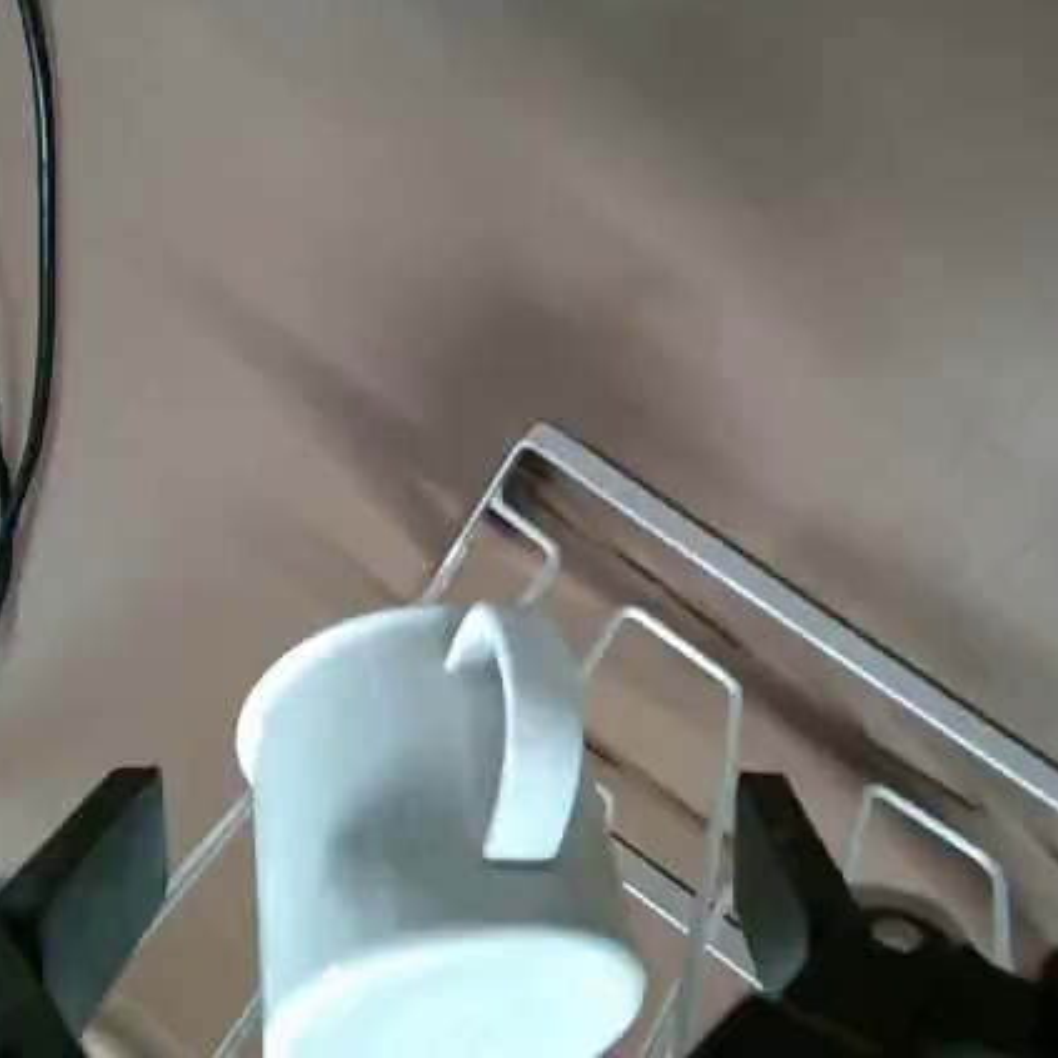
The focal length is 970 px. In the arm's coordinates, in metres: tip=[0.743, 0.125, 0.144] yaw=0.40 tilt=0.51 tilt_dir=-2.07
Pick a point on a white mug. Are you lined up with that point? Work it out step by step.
White mug: at (441, 849)
Spot straight below the gripper: (455, 785)
Gap right in the image ≈ 0.002 m
Gap up in the image ≈ -0.004 m
Image right, in the arm's axes = (cos(yaw), sin(yaw)) = (cos(0.40), sin(0.40)) = (0.921, 0.389)
Image up, in the arm's axes = (-sin(yaw), cos(yaw)) = (-0.389, 0.921)
Move = gap right × image right + gap up × image up = 0.002 × (0.921, 0.389) + (-0.004) × (-0.389, 0.921) = (0.003, -0.003) m
Goal = tip + move = (0.743, 0.125) + (0.003, -0.003) = (0.746, 0.122) m
Length of the move = √(0.003² + (-0.003)²) = 0.004 m
Lined up (within 0.02 m)? 0.004 < 0.02, so yes
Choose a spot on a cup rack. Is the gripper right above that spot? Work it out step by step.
Cup rack: at (881, 669)
Spot straight below the gripper: (455, 785)
Gap right in the image ≈ 0.059 m
Gap up in the image ≈ -0.052 m, after correcting for the viewing angle (in raw pixels, the point is above the landing spot)
Image right, in the arm's axes = (cos(yaw), sin(yaw)) = (cos(0.40), sin(0.40)) = (0.921, 0.389)
Image up, in the arm's axes = (-sin(yaw), cos(yaw)) = (-0.389, 0.921)
Move = gap right × image right + gap up × image up = 0.059 × (0.921, 0.389) + (-0.052) × (-0.389, 0.921) = (0.075, -0.025) m
Goal = tip + move = (0.743, 0.125) + (0.075, -0.025) = (0.818, 0.100) m
Length of the move = √(0.075² + (-0.025)²) = 0.079 m
Lined up (within 0.02 m)? 0.079 ≥ 0.02, so no
